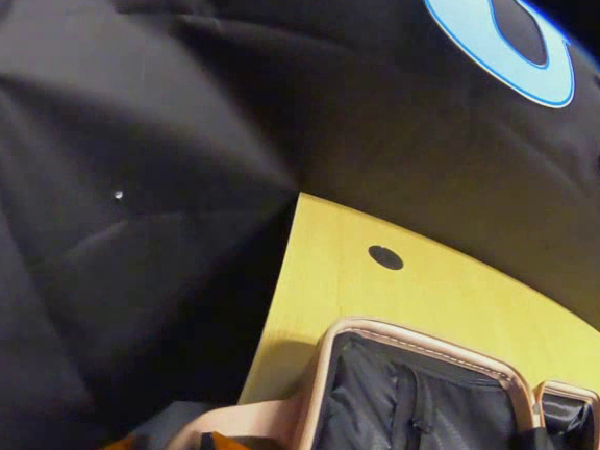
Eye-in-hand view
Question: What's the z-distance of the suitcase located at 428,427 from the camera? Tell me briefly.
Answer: Looks like 7.3 in.

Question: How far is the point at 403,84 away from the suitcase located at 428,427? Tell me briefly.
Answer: ~16.3 in

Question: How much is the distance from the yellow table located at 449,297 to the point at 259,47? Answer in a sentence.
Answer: It comes to 16.8 in.

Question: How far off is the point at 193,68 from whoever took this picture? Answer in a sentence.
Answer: It's about 14.8 in away.

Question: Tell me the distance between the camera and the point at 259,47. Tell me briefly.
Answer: 14.7 in from the camera.

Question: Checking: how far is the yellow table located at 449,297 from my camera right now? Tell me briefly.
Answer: Roughly 16.5 in from the viewpoint.

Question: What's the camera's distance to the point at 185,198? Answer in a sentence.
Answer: I'd say 18.4 in.

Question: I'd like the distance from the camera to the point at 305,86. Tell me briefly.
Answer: Around 16.6 in.

